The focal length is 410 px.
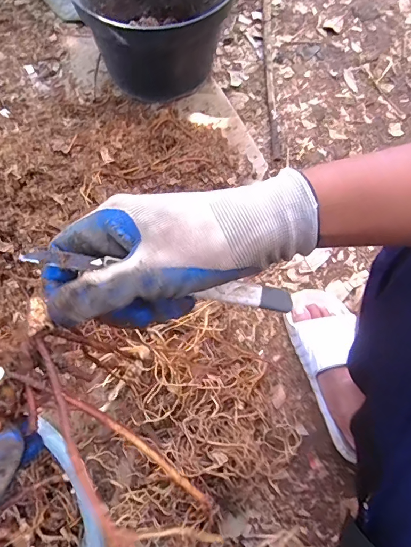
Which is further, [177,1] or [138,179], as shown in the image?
[177,1]

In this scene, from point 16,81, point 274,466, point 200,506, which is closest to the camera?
point 200,506

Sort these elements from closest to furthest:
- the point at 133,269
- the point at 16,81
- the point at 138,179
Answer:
the point at 133,269 < the point at 138,179 < the point at 16,81

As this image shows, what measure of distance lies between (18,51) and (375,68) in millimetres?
805

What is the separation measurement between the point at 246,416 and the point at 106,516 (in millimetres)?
265

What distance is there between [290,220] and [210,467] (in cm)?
48.9

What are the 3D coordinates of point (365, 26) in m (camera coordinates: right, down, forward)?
(0.373, -0.575, 0.938)

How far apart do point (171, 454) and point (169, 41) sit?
2.256 feet

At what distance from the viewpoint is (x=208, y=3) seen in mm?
845

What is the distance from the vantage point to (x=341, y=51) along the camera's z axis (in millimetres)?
917

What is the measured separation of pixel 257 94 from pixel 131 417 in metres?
0.69

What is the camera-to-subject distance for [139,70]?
0.77 m

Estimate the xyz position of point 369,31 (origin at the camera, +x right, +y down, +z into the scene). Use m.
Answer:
(0.379, -0.563, 0.936)

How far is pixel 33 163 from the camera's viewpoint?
67.2 cm

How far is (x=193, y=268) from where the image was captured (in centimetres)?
21.6

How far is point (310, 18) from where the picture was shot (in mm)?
939

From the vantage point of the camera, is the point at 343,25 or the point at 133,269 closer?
the point at 133,269

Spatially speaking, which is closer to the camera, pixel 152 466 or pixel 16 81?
pixel 152 466

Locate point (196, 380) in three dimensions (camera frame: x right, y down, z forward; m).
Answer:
(-0.015, 0.172, 0.664)

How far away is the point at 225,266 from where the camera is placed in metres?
0.22

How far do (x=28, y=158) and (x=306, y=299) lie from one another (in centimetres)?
53.7

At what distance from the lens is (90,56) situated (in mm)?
890

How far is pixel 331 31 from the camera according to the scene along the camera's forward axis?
0.93 metres
